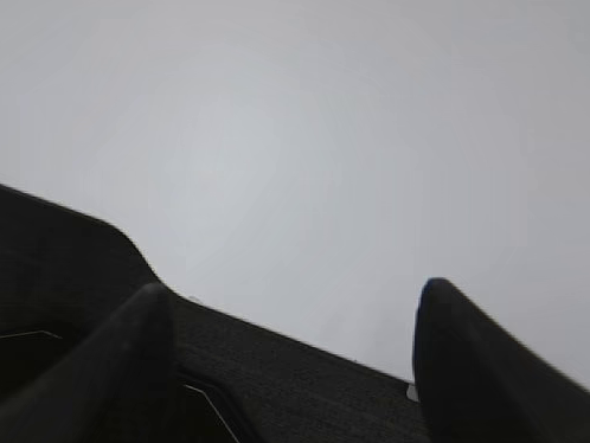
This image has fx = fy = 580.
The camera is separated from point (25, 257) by 103.1 cm.
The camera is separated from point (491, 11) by 34.4 cm.
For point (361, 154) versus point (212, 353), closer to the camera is point (361, 154).
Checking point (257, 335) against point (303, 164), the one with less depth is point (303, 164).
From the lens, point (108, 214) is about 32.0 cm away.
